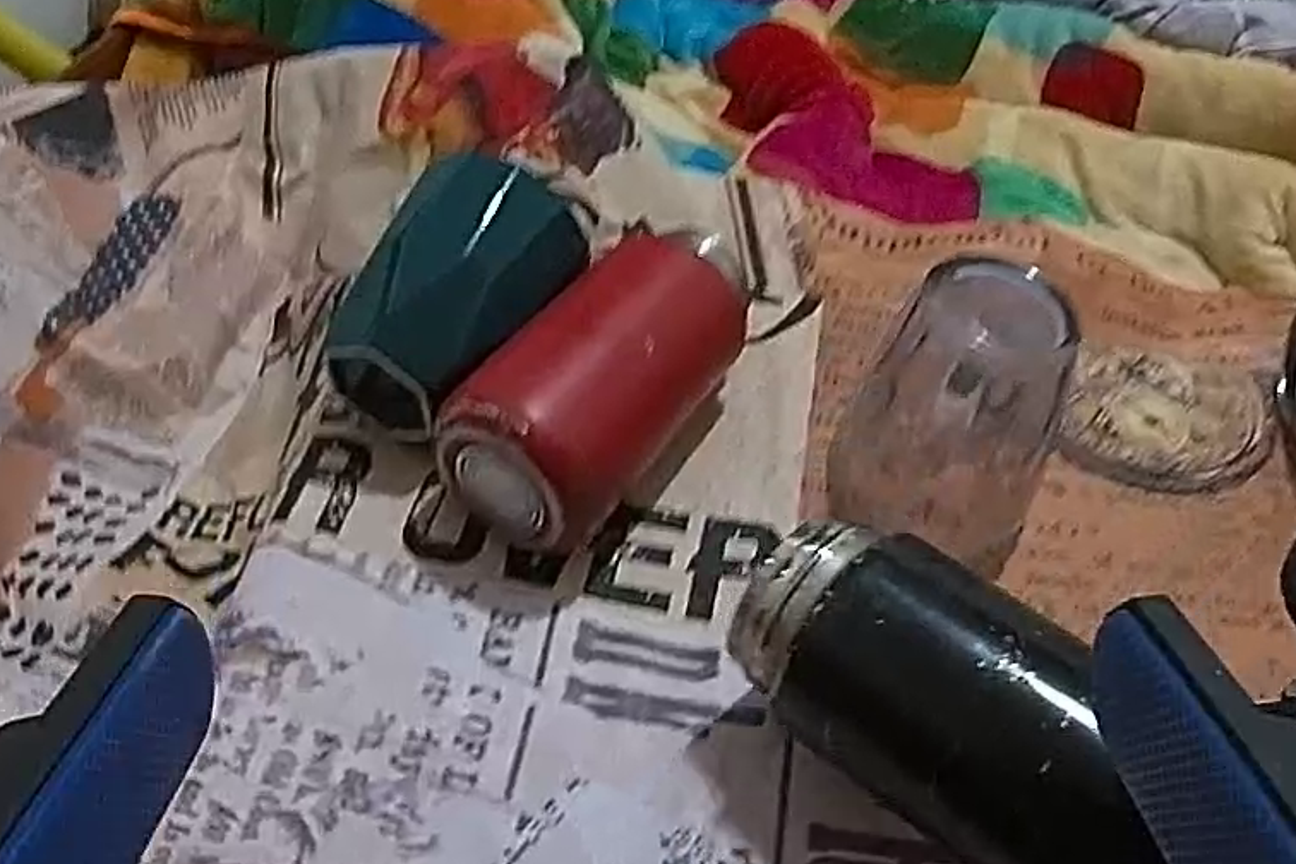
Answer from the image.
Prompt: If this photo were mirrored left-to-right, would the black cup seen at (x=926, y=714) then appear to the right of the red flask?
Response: No.

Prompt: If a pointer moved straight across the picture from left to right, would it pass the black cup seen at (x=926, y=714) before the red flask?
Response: No.

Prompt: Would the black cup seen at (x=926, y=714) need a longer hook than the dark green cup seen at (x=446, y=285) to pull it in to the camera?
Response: No.

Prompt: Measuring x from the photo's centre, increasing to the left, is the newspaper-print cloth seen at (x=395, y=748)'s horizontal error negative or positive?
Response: Positive.

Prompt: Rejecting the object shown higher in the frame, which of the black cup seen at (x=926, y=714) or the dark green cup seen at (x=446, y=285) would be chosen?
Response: The black cup.

